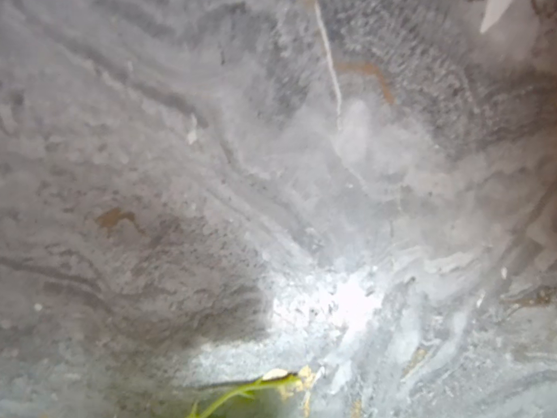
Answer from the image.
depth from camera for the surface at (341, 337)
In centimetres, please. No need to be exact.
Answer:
12 centimetres.
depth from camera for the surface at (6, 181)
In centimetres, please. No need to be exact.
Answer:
8 centimetres.
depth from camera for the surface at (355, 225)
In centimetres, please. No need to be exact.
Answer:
11 centimetres.
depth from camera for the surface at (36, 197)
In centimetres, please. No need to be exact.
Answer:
9 centimetres.
